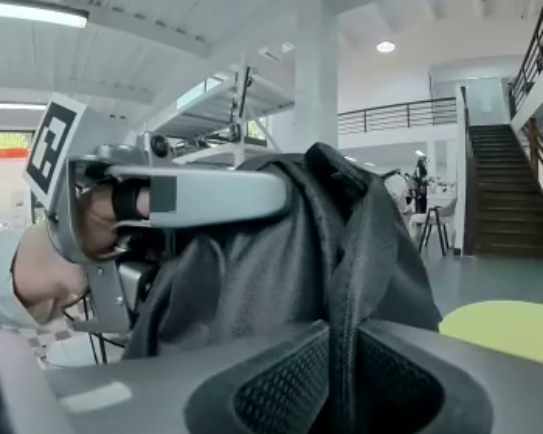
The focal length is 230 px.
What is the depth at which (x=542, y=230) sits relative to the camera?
179.5 cm

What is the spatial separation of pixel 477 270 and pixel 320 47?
2562 mm

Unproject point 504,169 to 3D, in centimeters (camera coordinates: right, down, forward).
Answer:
(423.3, -87.2, 286.6)

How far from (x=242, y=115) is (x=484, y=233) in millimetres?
3325

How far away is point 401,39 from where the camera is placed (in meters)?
5.416

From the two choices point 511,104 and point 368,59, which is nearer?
point 511,104

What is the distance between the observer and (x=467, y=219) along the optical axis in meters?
2.254

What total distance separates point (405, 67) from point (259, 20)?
6224 mm

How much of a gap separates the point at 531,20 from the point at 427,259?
7928 millimetres

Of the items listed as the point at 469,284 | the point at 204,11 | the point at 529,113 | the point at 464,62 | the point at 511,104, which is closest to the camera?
the point at 469,284

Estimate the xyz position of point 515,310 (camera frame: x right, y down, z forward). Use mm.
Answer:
(855, 377, 523)

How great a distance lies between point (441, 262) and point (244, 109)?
8.244 ft

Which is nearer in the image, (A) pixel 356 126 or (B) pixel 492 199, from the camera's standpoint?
(B) pixel 492 199

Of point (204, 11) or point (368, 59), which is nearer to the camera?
point (204, 11)

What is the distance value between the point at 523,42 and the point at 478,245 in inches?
264.66

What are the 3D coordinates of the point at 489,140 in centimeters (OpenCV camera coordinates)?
(491.2, -181.2, 368.7)

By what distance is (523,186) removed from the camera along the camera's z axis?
94.41 inches

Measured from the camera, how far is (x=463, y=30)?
4.103 metres

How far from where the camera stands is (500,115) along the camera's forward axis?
430.5 cm

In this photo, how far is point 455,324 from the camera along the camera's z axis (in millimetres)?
580

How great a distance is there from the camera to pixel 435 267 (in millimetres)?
2086

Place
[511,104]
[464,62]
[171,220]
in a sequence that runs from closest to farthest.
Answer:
[171,220] → [511,104] → [464,62]

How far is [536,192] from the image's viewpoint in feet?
7.144
